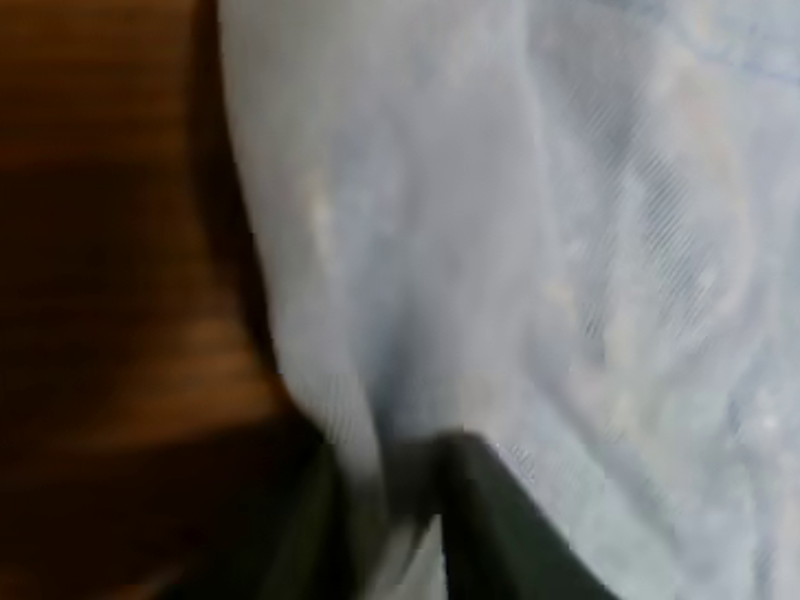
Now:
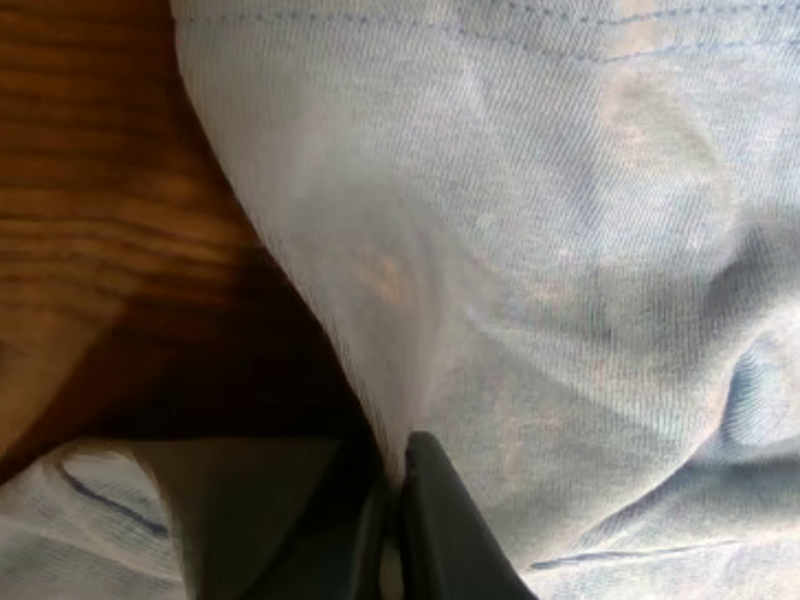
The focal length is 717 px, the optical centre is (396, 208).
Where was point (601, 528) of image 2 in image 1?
out of view
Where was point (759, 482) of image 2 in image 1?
out of view
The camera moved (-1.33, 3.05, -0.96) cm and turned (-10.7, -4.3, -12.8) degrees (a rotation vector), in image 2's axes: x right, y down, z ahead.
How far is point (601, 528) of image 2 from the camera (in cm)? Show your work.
Same point in image 1: out of view, so can't triangulate
Estimated depth: about 13.7 cm
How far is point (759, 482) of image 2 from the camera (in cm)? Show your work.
Same point in image 1: out of view, so can't triangulate
Estimated depth: about 14.1 cm
